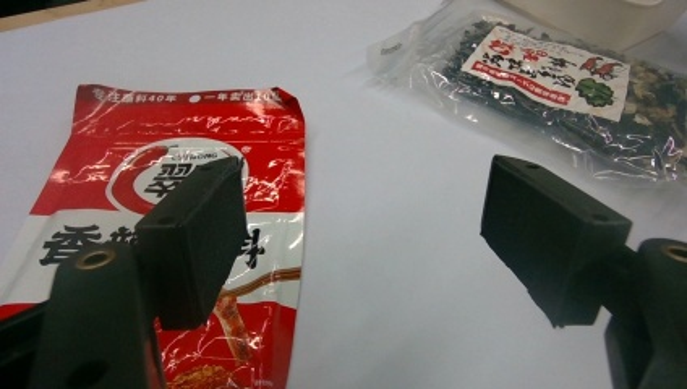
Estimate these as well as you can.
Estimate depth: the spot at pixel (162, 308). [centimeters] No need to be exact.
around 8 centimeters
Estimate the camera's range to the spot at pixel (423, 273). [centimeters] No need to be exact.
around 20 centimeters
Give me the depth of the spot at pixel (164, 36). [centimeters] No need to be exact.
around 33 centimeters
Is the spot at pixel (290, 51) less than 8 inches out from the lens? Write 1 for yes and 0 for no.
0
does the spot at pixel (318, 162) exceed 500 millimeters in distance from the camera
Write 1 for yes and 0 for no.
0
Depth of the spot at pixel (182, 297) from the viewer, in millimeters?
around 76 millimeters
